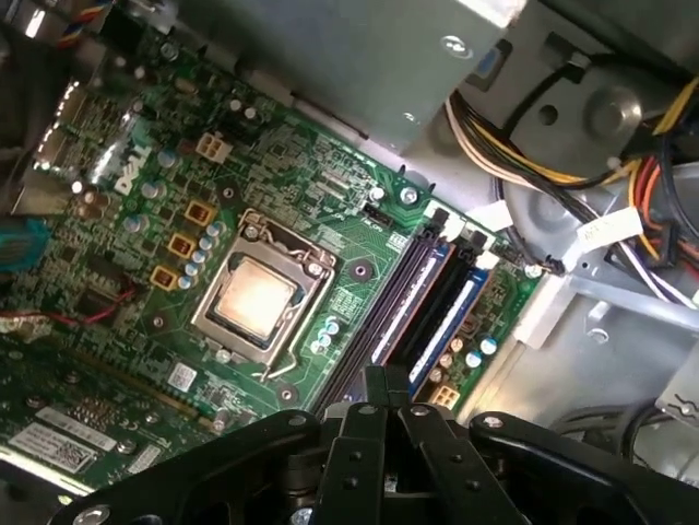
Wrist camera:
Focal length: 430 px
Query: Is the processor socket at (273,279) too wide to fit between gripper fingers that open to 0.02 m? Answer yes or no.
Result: yes
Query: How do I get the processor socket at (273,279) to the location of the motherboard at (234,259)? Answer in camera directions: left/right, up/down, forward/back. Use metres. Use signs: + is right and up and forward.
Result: [-0.019, 0.010, 0.000]
